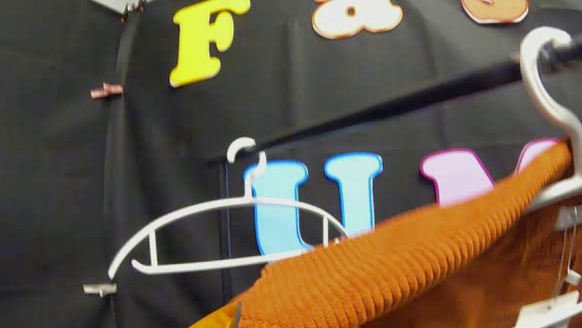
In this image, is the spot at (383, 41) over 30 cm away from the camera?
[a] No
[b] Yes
b
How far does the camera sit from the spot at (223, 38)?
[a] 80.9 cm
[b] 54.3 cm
a
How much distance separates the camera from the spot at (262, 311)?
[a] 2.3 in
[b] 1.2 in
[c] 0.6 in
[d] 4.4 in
d
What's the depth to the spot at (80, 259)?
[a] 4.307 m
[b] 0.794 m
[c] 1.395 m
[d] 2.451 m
b
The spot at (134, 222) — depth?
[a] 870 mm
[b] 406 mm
a
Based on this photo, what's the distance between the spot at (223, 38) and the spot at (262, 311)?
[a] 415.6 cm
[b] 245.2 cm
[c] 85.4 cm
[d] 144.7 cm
c
